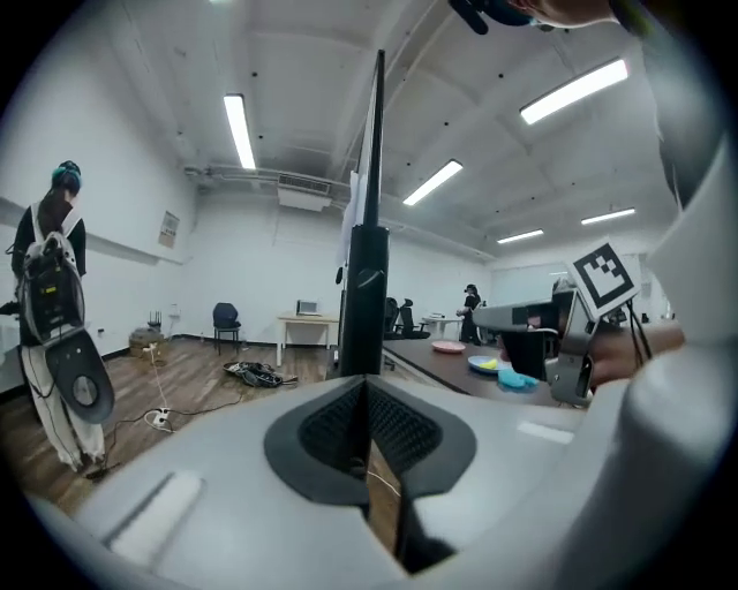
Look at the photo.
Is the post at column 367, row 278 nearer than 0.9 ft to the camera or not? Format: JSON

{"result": true}

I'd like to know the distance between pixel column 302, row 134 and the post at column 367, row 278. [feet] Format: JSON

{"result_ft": 10.6}

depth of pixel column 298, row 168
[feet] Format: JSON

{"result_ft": 9.5}

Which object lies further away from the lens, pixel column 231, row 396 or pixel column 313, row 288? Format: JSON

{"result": "pixel column 313, row 288"}

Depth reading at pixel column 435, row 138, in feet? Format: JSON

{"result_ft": 7.2}

